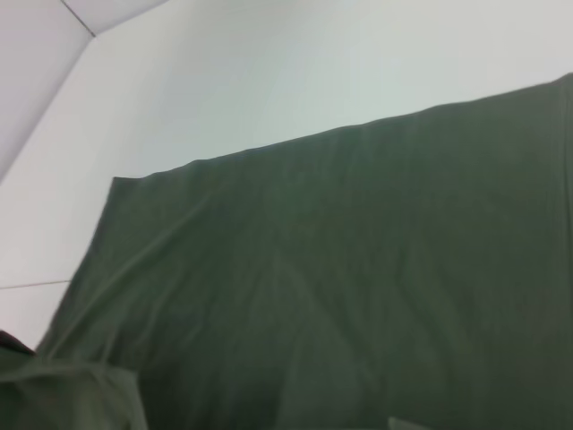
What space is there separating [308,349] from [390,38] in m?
0.357

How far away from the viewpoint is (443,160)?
1.445 ft

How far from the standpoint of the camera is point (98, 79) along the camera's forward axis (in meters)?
0.979

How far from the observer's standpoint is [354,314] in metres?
0.394

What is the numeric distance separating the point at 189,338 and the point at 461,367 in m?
0.236

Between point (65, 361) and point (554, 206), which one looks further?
point (65, 361)

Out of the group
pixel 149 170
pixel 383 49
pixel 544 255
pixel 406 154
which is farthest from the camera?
pixel 149 170

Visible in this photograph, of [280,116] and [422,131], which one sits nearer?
[422,131]

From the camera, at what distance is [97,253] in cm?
61.8

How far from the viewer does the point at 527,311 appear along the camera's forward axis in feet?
1.087

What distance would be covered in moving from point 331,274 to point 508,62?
0.786ft

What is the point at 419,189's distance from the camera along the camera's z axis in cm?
43.5

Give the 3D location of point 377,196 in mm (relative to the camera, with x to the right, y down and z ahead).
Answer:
(72, -17, 454)

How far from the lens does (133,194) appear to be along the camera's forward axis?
655 mm

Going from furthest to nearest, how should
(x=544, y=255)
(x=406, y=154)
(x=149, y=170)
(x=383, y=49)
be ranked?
(x=149, y=170)
(x=383, y=49)
(x=406, y=154)
(x=544, y=255)

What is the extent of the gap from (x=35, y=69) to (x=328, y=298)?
2.868ft

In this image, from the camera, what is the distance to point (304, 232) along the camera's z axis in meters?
0.473

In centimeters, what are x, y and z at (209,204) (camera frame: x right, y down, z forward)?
(-8.7, -1.3, 57.0)

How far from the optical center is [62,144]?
0.886 metres

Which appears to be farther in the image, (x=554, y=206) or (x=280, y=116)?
(x=280, y=116)

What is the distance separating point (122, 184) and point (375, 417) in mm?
473

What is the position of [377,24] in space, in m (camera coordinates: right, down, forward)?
(0.096, -0.216, 0.614)

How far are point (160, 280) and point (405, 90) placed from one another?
0.300 meters
